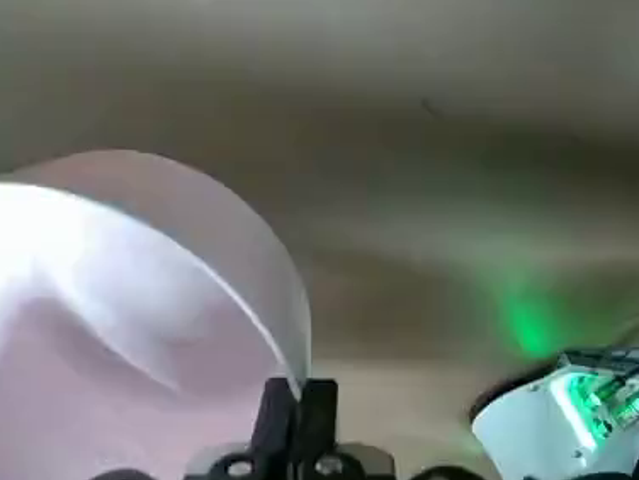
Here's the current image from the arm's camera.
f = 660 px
Query: Which is closer: pixel (138, 140), pixel (204, 405)?
Result: pixel (204, 405)
Query: Of pixel (141, 142) and pixel (621, 274), which sits deeper in the scene?
Result: pixel (621, 274)
Query: Depth-wise, pixel (62, 31) or pixel (39, 235): which comes first?
Result: pixel (39, 235)
Query: From where this photo was taken, how far away is pixel (260, 348)? I need it in inches. Digits only.
Result: 8.0
